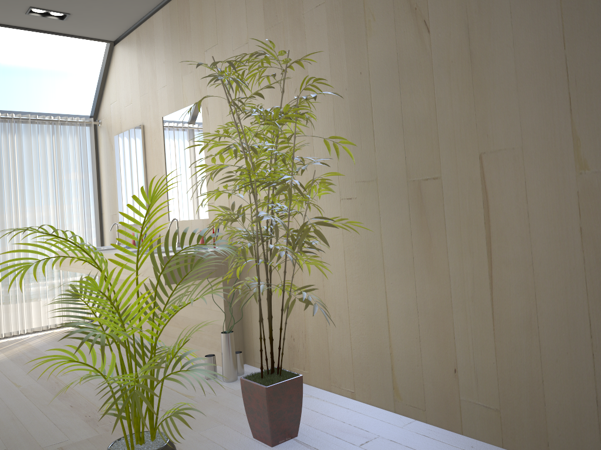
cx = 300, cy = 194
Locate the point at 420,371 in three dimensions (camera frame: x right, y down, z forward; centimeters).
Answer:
(54, 80, 234)

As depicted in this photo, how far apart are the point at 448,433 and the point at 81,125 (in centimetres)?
458

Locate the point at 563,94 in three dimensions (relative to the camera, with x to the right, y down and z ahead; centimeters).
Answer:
(92, -35, 182)

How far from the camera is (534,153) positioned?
1909mm

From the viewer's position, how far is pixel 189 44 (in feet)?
12.8

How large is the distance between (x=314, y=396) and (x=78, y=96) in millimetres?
14034

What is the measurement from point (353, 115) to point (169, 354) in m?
1.41

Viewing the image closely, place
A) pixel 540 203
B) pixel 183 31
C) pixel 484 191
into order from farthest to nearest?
1. pixel 183 31
2. pixel 484 191
3. pixel 540 203

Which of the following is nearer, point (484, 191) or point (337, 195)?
point (484, 191)

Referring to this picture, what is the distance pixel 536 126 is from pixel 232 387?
2.15 m

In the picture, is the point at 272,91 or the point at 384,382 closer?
the point at 384,382

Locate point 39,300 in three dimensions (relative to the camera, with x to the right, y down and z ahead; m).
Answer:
(-2.47, 1.01, 4.92)

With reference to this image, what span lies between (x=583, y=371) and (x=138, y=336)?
3636 millimetres

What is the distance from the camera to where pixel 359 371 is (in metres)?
2.64

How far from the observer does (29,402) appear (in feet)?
9.82

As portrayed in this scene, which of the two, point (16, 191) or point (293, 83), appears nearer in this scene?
point (293, 83)

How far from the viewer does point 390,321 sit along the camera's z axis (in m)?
2.47

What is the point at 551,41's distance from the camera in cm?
185

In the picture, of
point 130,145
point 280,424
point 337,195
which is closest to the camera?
point 280,424

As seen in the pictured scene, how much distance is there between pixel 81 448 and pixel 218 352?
1.21 meters

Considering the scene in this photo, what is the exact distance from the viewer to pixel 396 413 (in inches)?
96.5

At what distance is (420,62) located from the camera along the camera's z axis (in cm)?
229

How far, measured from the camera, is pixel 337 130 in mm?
2702
